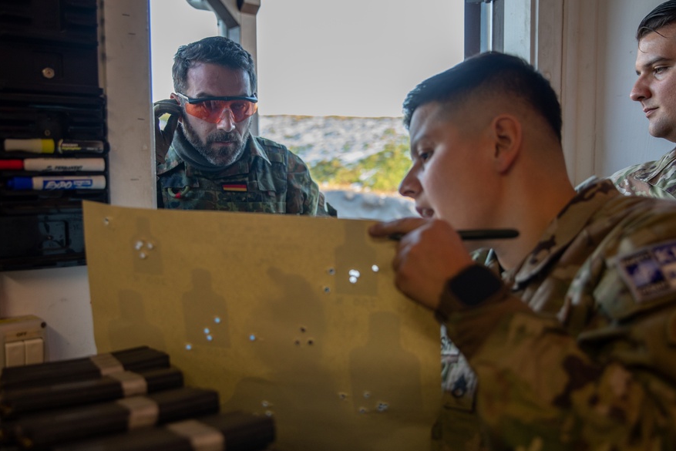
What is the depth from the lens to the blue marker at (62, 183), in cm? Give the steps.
Opposite edges: (6, 184), (106, 182)
Actual size across the view ≈ 18.2 cm
Apparent size = √((106 - 6)² + (184 - 182)²) = 100 px
Focal length ≈ 630 px
Distance from the camera = focal length · actual size / apparent size = 630 · 18.2 / 100 = 114.7 cm
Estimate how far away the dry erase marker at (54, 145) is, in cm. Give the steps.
Opposite edges: (3, 146), (104, 146)
Actual size across the view ≈ 18.5 cm
Apparent size = 104 - 3 = 101 px
Distance from the camera = focal length · actual size / apparent size = 630 · 18.5 / 101 = 115.4 cm
